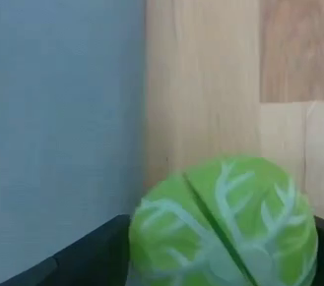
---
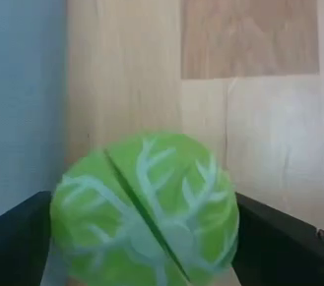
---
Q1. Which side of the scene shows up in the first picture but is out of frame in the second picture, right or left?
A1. left

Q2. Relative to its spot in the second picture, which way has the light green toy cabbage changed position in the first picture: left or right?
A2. right

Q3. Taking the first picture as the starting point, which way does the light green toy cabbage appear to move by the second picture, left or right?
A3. left

